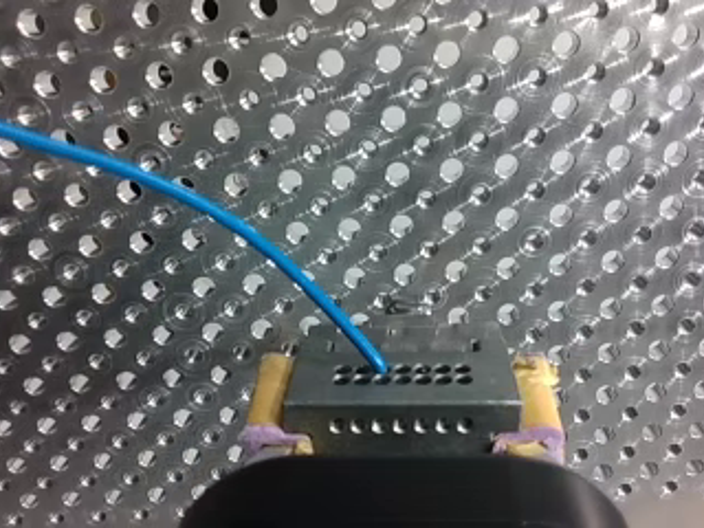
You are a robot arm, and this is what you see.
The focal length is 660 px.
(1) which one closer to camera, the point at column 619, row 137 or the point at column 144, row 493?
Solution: Of the point at column 619, row 137 and the point at column 144, row 493, nearest the camera position is the point at column 619, row 137.
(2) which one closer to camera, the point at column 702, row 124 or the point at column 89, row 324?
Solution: Of the point at column 702, row 124 and the point at column 89, row 324, nearest the camera position is the point at column 702, row 124.
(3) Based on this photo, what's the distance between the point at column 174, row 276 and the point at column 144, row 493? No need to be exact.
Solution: The direct distance between the point at column 174, row 276 and the point at column 144, row 493 works out to 4 inches.
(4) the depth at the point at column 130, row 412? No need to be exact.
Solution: Measured from the camera, the point at column 130, row 412 is 11 inches away.
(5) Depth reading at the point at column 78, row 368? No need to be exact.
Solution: From the lens, the point at column 78, row 368 is about 11 inches away.
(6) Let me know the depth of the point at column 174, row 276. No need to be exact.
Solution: From where the picture was taken, the point at column 174, row 276 is about 10 inches away.
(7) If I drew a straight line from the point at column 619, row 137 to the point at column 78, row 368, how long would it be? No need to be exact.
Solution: The distance of the point at column 619, row 137 from the point at column 78, row 368 is about 9 inches.
